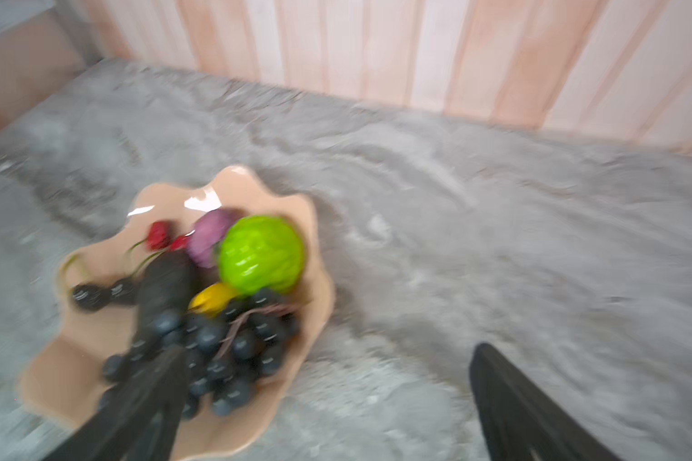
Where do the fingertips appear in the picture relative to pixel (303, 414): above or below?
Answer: The fingertips appear above pixel (303, 414) in the picture.
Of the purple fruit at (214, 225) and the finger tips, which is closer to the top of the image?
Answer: The purple fruit at (214, 225) is nearer the top of the image than the finger tips.
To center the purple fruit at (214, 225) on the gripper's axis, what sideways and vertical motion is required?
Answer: Shift 10.8 cm left and 7.8 cm down.
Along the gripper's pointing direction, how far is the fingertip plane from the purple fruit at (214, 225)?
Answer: Around 19.1 cm forward.
